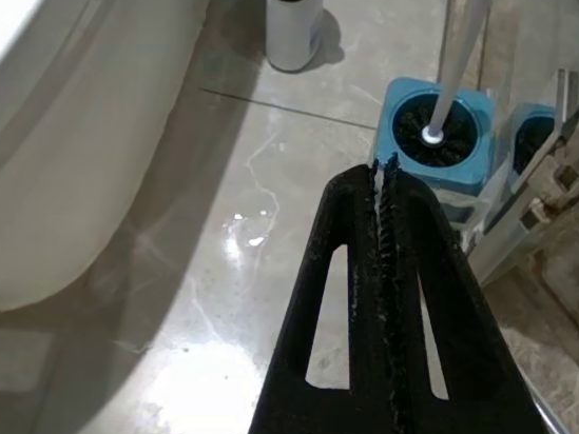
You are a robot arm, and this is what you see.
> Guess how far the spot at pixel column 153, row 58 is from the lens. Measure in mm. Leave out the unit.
702
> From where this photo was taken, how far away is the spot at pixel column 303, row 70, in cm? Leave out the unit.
84.1
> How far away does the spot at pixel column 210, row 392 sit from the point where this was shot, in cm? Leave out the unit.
68.7
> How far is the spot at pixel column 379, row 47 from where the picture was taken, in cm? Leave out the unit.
86.7
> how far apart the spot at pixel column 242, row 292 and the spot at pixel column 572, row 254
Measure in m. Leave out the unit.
0.363
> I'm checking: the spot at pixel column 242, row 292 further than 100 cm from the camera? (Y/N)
N
